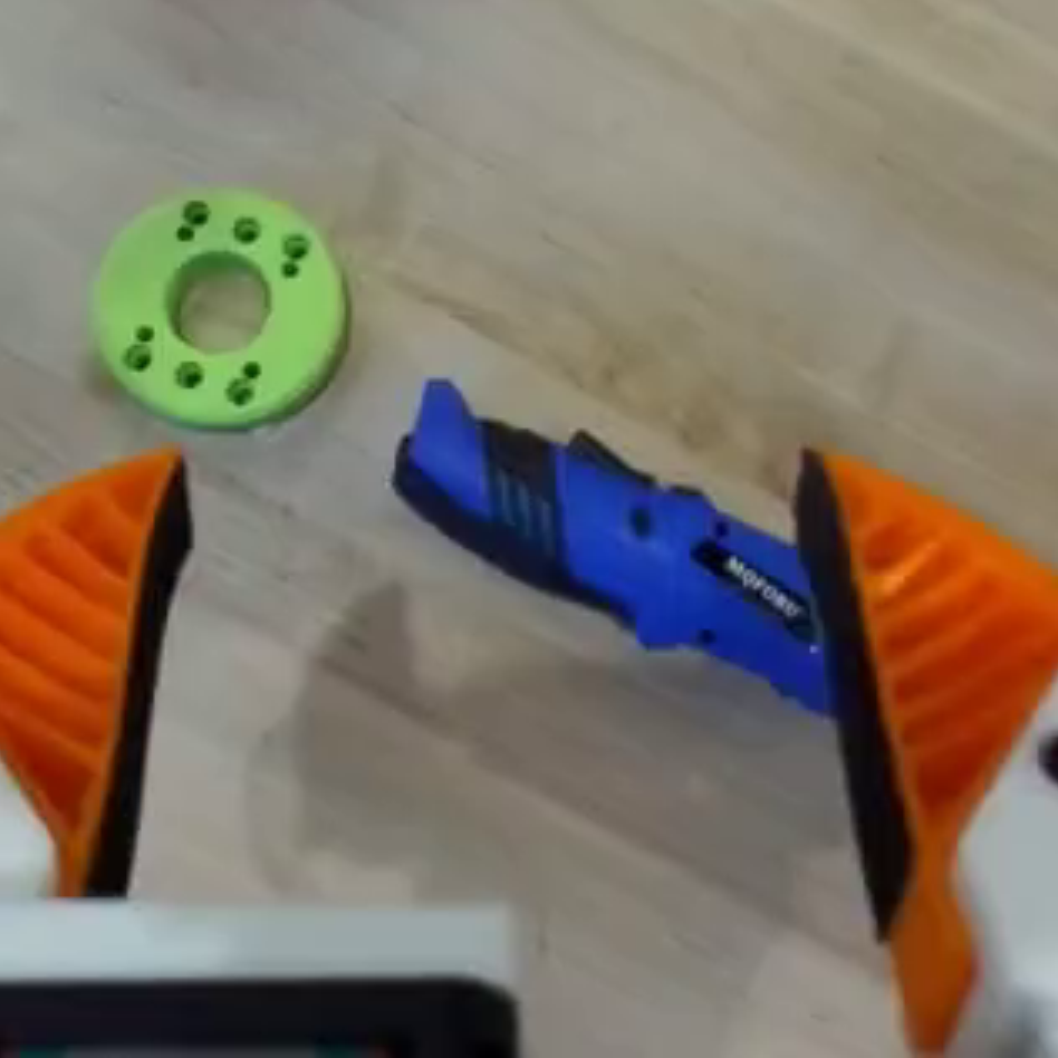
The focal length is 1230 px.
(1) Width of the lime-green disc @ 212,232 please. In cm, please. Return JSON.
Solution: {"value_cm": 8.8}
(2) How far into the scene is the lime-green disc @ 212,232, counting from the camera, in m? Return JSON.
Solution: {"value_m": 0.441}
